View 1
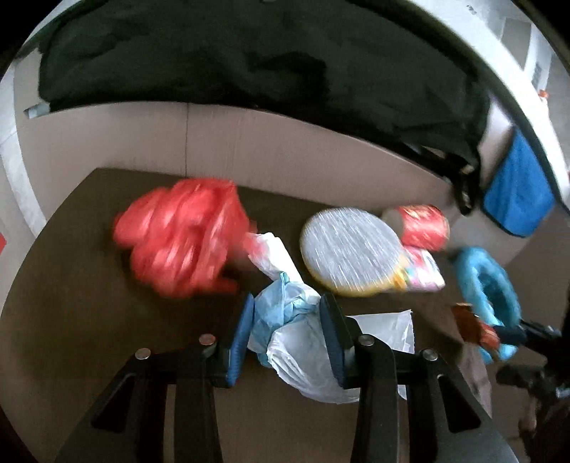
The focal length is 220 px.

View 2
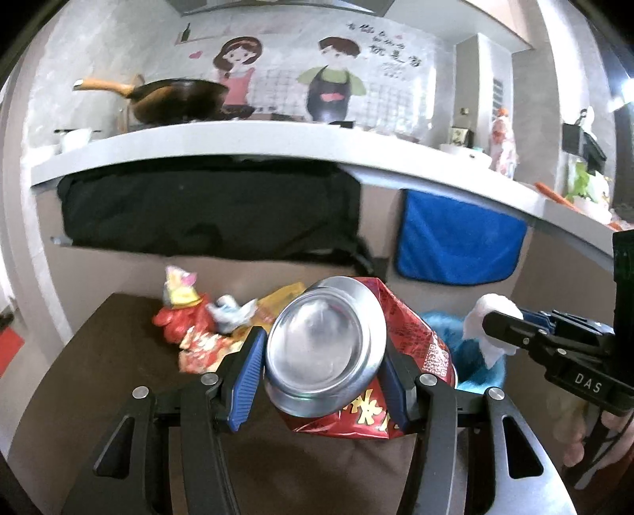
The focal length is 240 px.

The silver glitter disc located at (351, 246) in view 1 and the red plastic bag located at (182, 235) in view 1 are 6.0 inches apart.
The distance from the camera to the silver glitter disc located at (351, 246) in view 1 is 8.2 inches.
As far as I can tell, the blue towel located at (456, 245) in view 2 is 16.7 inches from the camera.
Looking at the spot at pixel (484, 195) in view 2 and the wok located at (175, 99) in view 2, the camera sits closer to the spot at pixel (484, 195) in view 2.
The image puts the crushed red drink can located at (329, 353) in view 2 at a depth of 3.6 inches.
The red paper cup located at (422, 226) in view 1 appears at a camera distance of 9.5 inches.
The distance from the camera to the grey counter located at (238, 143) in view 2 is 12.6 inches.
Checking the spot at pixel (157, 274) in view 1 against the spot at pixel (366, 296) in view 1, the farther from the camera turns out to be the spot at pixel (366, 296) in view 1.
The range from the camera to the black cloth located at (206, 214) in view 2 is 14.4 inches.
